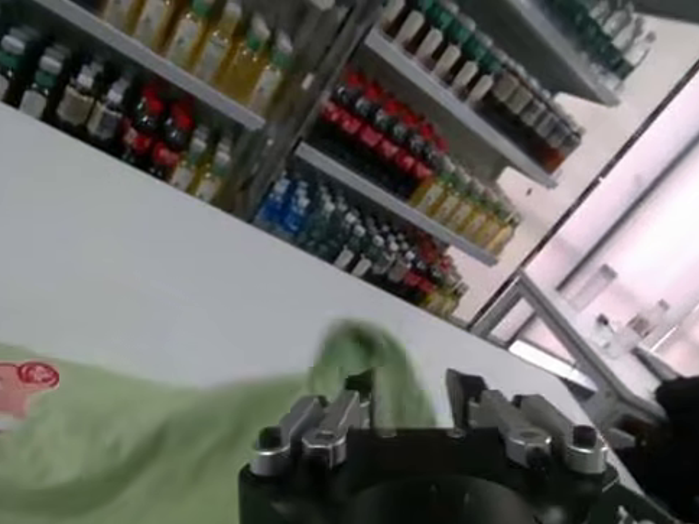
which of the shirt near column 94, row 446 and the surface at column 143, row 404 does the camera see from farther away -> The surface at column 143, row 404.
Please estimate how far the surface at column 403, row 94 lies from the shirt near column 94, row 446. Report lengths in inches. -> Around 63.7 inches.
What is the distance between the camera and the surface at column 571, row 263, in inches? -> Around 108.2 inches.
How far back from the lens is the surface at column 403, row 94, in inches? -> Around 66.2 inches.
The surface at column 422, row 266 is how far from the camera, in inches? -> Around 66.7 inches.
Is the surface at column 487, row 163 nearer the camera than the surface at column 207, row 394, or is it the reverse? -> The surface at column 207, row 394.
